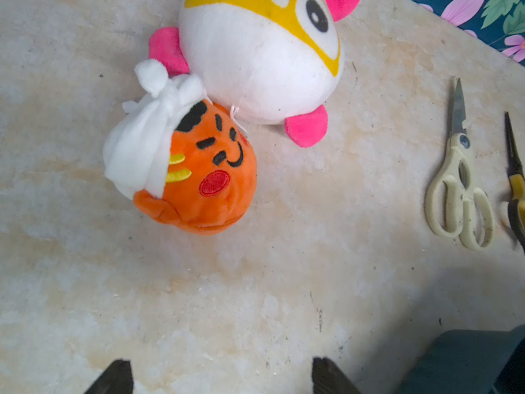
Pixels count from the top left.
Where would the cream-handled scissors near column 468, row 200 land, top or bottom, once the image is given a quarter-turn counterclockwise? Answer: Top.
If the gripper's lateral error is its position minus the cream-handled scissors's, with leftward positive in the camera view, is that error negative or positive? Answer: Positive.
